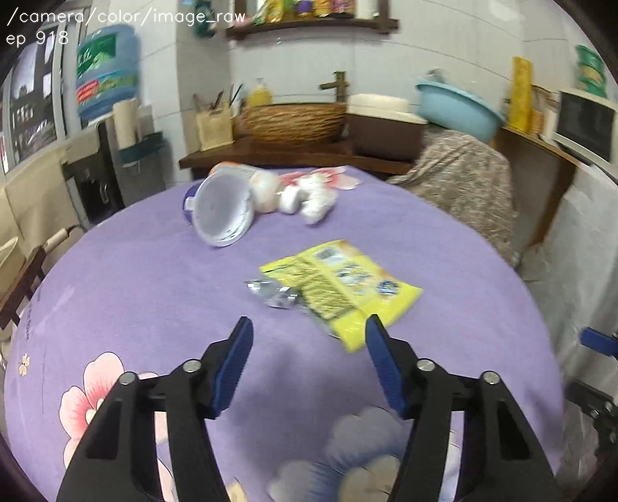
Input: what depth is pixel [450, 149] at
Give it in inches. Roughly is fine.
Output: 21 in
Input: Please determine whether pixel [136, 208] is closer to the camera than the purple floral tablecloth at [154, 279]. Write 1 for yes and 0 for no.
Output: 0
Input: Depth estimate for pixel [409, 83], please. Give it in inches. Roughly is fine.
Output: 30 in
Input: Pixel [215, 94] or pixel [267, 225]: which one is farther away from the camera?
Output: pixel [215, 94]
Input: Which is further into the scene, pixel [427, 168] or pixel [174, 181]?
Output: pixel [174, 181]
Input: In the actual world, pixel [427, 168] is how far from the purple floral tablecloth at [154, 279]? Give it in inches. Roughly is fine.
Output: 26 in
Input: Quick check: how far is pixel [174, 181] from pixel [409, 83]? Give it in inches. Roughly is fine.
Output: 43 in
